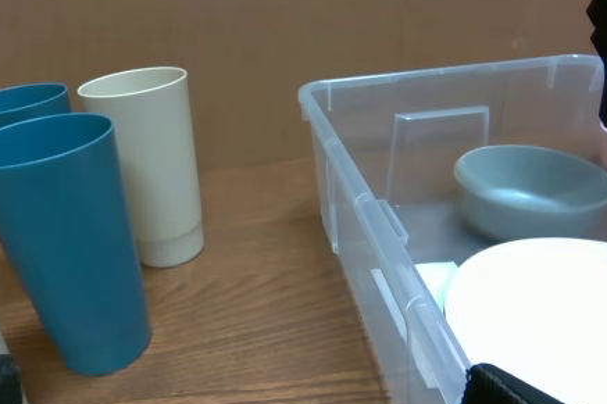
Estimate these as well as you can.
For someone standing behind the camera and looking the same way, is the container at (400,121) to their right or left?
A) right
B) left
A)
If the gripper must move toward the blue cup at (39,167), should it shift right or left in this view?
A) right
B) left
B)
